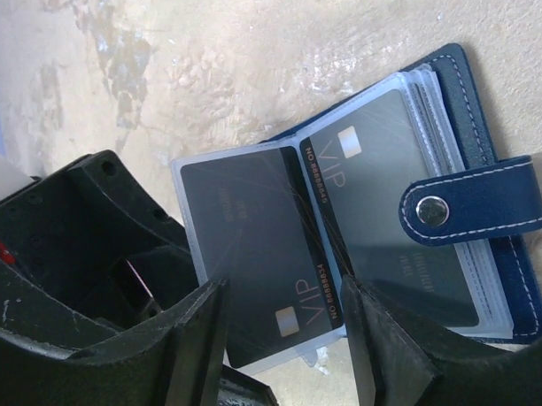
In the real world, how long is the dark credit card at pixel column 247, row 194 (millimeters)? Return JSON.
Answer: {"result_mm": 82}
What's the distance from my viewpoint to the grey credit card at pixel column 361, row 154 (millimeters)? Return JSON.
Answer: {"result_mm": 149}
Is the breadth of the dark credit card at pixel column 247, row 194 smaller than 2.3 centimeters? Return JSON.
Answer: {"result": false}
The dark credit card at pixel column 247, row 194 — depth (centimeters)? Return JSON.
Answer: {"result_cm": 16.3}
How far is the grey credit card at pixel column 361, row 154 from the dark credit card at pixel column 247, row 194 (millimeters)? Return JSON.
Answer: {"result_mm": 50}
